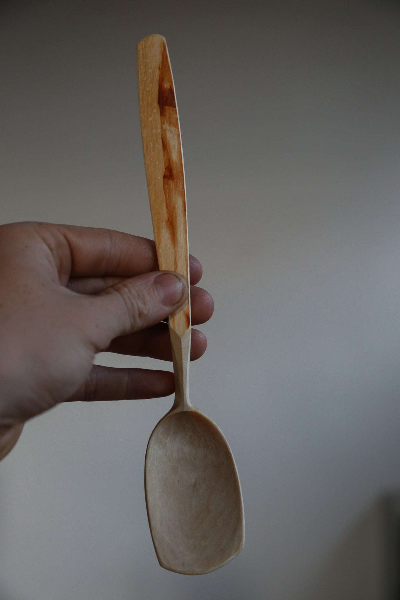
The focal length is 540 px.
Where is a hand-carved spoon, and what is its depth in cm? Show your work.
Location: (184, 431)
Edges: (151, 35), (198, 572)
Size in the image = √((198 - 151)² + (572 - 35)²) = 539 px
Real size ≈ 25.0 cm
Depth = focal length · real size / size in the image = 540 · 25.0 / 539 = 25.0 cm
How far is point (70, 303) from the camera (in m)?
0.21
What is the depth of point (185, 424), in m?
0.26
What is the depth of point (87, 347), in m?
0.21
